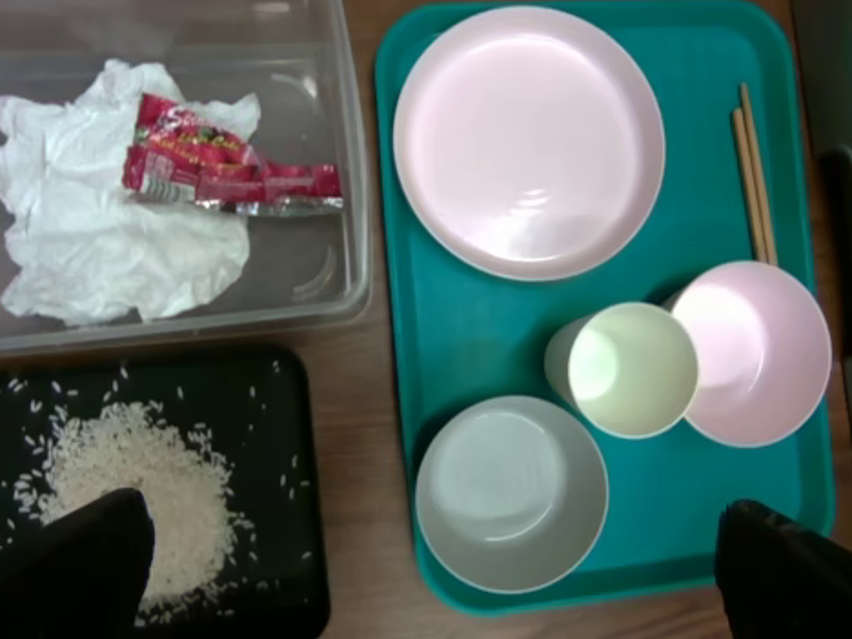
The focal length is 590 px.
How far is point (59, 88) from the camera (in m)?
0.378
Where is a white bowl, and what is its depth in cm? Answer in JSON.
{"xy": [514, 481], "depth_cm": 40.4}
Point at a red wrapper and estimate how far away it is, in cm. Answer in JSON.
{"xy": [190, 166], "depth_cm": 36.2}
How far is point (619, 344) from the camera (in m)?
0.398
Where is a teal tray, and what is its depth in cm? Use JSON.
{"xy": [477, 321], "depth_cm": 40.7}
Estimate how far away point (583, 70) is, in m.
0.413
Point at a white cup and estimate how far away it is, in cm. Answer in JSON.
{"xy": [619, 355], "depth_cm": 40.4}
